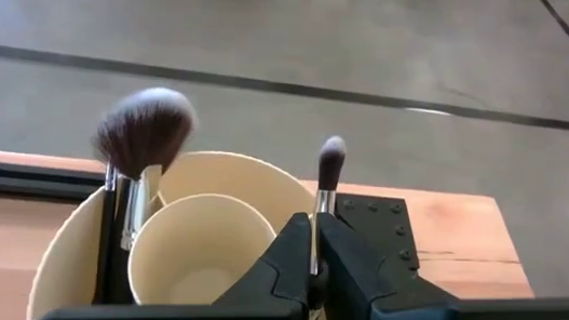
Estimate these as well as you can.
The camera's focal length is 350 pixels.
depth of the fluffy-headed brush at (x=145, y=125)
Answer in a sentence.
Relative to the camera, the fluffy-headed brush at (x=145, y=125) sits at a depth of 15.2 centimetres.
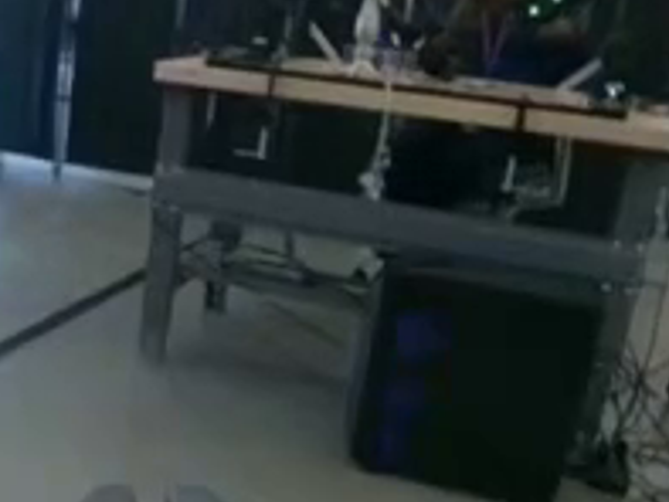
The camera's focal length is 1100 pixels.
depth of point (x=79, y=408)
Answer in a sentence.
Relative to the camera, point (x=79, y=408) sits at a depth of 263.8 centimetres.
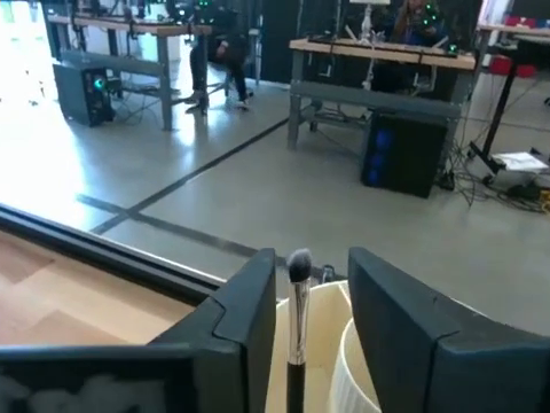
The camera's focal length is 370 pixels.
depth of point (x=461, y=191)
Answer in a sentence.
Relative to the camera, point (x=461, y=191) sits at a depth of 250.3 centimetres.
